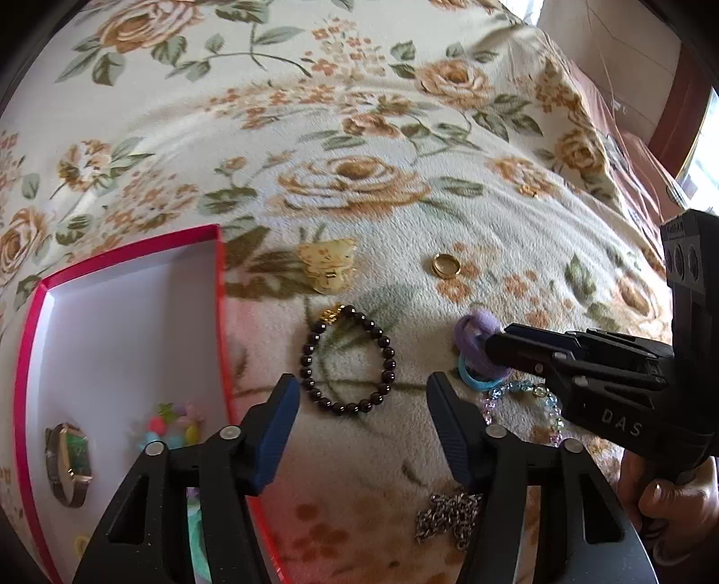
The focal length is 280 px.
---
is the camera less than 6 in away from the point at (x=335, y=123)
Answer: No.
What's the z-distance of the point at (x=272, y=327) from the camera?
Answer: About 6.8 in.
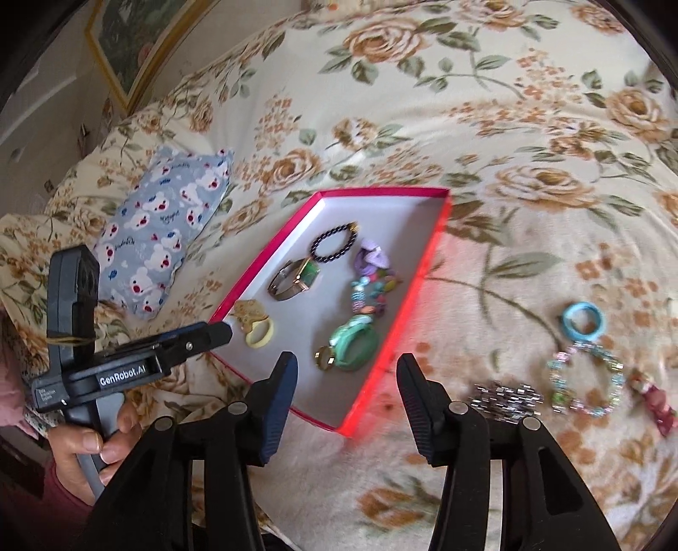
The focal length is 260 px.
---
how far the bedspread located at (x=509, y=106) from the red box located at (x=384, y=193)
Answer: About 14.0 in.
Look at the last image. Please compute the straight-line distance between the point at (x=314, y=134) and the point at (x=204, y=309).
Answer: About 17.7 in.
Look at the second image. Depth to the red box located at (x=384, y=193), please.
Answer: About 13.4 in.
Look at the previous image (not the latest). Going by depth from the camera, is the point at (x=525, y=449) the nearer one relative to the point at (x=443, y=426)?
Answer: Yes.
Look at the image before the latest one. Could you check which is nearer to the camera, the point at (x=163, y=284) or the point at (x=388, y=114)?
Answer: The point at (x=163, y=284).
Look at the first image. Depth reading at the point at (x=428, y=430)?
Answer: About 5.6 in.
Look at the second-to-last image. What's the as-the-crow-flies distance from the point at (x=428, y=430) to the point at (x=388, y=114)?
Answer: About 17.3 in.
